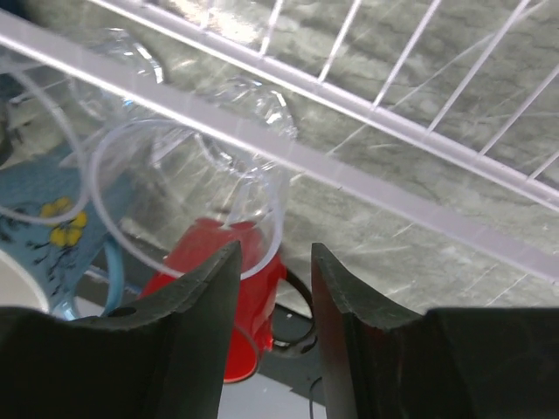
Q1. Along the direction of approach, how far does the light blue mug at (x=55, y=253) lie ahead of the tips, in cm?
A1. 1.6cm

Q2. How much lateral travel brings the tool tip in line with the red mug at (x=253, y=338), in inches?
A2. 0.5in left

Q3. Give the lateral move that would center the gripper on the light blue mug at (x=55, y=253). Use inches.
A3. 4.7in left

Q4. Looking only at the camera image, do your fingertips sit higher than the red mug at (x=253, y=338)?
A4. yes

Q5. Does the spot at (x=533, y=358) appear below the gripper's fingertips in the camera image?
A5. yes

